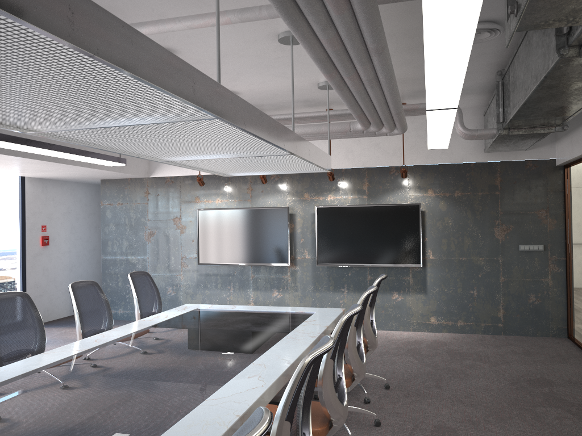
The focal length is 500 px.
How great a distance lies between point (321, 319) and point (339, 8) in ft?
10.1

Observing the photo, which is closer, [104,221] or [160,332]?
[160,332]

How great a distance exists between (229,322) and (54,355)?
1.60 meters

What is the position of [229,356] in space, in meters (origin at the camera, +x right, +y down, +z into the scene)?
(-0.44, 0.99, 3.59)

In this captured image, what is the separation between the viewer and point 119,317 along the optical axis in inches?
356

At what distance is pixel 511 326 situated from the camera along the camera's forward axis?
24.0 ft

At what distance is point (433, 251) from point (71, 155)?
5.15 m

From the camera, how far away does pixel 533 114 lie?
4.78 metres

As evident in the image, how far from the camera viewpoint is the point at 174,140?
3.73m

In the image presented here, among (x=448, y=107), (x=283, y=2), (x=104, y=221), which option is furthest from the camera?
(x=104, y=221)

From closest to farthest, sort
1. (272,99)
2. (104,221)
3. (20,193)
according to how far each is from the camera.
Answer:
(272,99) < (20,193) < (104,221)

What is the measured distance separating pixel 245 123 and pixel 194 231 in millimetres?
5642

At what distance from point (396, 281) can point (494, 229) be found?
5.31 ft

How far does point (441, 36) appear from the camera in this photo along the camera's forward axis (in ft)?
6.83

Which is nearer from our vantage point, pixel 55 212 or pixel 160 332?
pixel 160 332

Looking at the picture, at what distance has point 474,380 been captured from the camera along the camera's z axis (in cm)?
529

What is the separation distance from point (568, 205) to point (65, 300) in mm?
8626

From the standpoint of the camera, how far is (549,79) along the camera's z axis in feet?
11.7

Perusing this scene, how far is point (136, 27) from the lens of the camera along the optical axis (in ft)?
12.2

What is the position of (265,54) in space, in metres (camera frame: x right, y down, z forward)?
(-0.25, -1.61, 4.96)

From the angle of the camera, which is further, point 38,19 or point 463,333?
point 463,333

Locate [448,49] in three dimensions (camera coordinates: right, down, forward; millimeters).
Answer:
(699, -752, 2241)

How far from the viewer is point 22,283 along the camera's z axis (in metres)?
8.49
